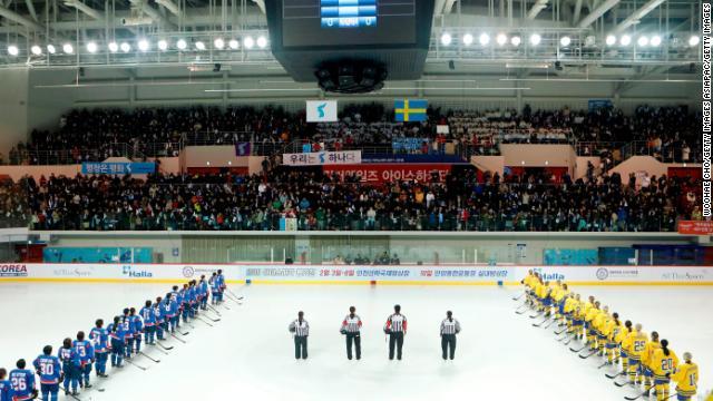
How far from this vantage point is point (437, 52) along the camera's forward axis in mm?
18484

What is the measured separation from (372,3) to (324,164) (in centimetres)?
2330

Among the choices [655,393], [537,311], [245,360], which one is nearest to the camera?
[655,393]

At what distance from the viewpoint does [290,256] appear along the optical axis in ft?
78.9

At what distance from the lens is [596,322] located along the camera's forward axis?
1312 centimetres

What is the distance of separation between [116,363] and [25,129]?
24468 millimetres

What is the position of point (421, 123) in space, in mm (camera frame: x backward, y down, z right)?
(-32625, -4319, 3635)

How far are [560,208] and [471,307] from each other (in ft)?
31.7

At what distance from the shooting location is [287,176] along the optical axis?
2902 cm

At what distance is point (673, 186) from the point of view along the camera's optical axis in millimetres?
26891

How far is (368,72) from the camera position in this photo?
555 centimetres

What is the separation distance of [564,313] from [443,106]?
20.8 m

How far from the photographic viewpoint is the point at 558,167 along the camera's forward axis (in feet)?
103

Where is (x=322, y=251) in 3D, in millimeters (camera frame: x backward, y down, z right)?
(-23734, 2057, -1379)

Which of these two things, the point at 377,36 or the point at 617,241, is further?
the point at 617,241

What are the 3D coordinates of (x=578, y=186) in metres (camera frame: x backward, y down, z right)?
(-26.95, -0.64, 10.24)

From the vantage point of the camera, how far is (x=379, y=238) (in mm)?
25219

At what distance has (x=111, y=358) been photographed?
40.6 feet

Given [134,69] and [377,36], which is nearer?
[377,36]

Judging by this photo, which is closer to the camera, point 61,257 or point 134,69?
point 61,257

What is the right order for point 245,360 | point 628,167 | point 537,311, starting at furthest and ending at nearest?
1. point 628,167
2. point 537,311
3. point 245,360

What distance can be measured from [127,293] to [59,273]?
4544mm

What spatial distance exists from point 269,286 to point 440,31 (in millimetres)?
11308
